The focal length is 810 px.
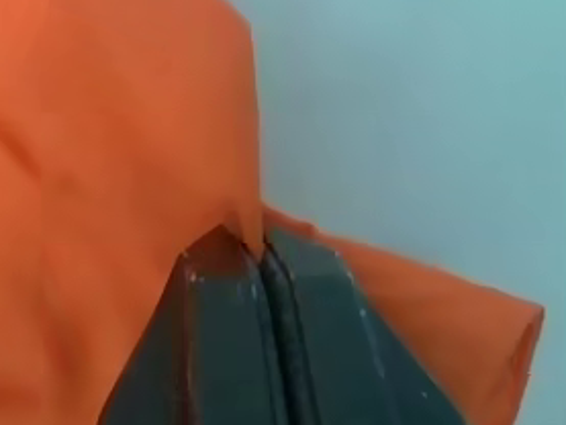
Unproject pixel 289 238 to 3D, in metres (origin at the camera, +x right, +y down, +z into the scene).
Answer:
(0.000, 0.003, 0.089)

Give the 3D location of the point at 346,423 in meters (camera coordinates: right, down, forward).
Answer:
(0.005, 0.017, 0.065)

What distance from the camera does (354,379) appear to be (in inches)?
2.71

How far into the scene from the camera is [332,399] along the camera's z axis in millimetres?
67

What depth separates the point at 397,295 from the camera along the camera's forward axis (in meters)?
0.096

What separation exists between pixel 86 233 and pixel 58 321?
0.043ft

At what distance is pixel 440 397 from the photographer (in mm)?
72

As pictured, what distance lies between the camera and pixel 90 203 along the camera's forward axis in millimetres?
104

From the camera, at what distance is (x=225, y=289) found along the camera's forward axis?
7.6cm

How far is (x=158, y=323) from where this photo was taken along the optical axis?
0.249 feet

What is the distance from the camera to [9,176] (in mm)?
105

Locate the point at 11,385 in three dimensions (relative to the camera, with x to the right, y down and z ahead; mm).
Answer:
(-37, 24, 107)

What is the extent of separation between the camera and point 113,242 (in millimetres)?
103

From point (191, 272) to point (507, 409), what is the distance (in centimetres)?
4.2
